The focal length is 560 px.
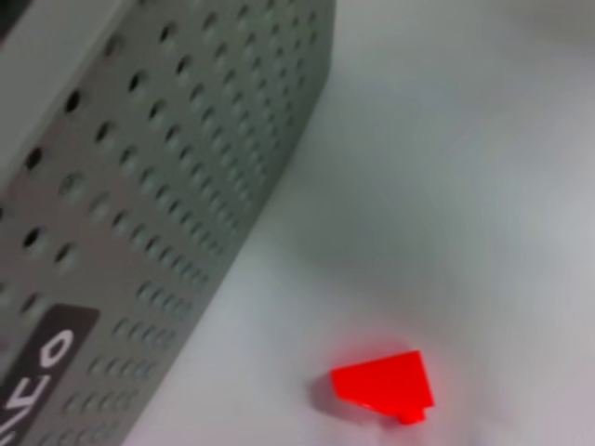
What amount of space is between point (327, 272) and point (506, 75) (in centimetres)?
10.8

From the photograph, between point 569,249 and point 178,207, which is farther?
point 569,249

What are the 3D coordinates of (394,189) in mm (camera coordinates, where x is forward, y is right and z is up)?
(223, 41, 15)

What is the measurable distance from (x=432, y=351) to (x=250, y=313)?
2.71 inches

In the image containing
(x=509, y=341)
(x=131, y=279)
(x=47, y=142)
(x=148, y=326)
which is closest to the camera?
(x=47, y=142)

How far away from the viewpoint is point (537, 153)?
0.730ft

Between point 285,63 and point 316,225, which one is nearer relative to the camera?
point 285,63

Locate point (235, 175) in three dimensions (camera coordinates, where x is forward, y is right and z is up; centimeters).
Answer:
(16.1, -1.6, 1.5)

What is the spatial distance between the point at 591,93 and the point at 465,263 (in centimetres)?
8.7

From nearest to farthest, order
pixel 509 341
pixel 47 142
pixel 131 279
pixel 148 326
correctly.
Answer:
pixel 47 142, pixel 131 279, pixel 148 326, pixel 509 341

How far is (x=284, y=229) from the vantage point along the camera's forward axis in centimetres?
22.3

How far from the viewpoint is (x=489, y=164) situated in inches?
8.77

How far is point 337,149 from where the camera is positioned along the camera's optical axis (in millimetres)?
229

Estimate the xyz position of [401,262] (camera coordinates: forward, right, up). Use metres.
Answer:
(0.216, 0.042, -0.014)

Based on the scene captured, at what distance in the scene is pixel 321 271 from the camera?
0.714 ft

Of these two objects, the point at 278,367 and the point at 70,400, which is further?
the point at 278,367

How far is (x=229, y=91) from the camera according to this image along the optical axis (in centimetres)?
13.1

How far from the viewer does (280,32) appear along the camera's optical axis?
14.5 cm

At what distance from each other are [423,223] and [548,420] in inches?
3.20

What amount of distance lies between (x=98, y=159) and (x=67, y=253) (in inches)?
0.71

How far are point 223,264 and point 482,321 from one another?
97 mm

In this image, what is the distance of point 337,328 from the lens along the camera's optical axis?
0.212m

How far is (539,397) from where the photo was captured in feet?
0.660
